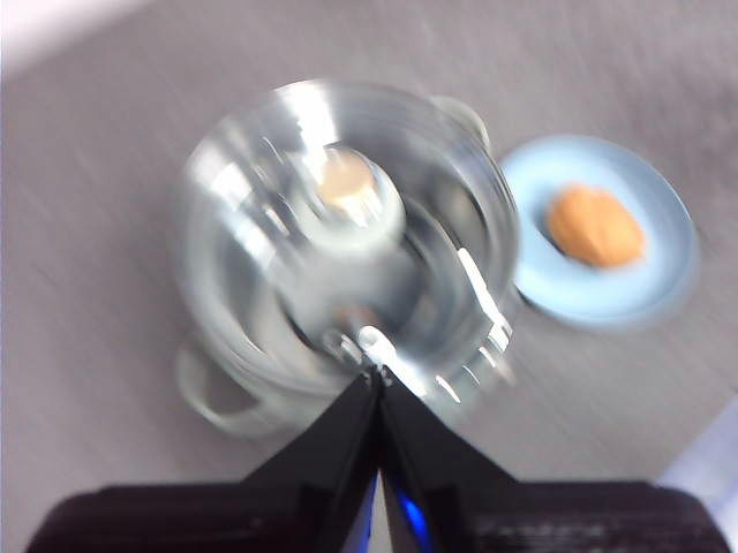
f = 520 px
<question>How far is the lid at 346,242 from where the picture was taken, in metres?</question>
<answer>The camera is 0.349 metres from the lid at 346,242.</answer>
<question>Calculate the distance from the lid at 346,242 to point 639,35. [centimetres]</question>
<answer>~55.4 centimetres</answer>
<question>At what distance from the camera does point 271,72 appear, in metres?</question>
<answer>About 0.666 metres from the camera.</answer>
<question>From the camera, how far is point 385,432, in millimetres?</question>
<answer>Looks like 104 millimetres.</answer>
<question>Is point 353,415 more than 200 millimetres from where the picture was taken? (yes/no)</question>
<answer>no</answer>
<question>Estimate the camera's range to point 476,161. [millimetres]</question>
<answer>Close to 424 millimetres.</answer>
